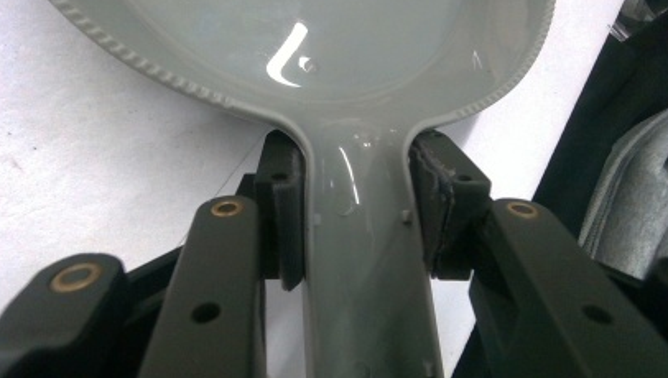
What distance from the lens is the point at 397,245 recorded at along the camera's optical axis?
3.42 inches

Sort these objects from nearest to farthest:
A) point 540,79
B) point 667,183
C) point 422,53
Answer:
1. point 422,53
2. point 540,79
3. point 667,183

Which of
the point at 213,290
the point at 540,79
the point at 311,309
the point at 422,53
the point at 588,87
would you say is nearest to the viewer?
the point at 213,290

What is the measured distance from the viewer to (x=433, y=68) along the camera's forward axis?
0.420ft

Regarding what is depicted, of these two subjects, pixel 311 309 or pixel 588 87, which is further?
pixel 588 87

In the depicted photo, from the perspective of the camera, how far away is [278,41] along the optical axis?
114mm

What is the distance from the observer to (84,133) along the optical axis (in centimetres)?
10.2

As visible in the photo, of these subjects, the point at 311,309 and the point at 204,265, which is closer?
the point at 204,265

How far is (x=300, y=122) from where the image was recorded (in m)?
0.099

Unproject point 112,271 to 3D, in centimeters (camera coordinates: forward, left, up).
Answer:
(5.7, 3.6, -1.4)

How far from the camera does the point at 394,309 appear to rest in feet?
0.265

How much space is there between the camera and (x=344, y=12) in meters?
0.124

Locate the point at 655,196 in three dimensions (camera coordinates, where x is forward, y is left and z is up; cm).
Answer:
(22.0, -19.8, -0.5)

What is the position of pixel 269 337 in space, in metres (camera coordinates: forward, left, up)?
(0.109, 0.020, -0.046)

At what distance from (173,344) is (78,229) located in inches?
2.81

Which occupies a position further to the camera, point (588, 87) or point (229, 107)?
point (588, 87)

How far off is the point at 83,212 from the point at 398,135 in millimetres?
91

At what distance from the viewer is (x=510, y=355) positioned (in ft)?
0.213

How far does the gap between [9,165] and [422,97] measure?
12.1 cm

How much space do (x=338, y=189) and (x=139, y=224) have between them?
0.195ft

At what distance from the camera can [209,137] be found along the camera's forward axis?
0.113 meters

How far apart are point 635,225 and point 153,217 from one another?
0.266 meters

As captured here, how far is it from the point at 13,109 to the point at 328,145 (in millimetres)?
88
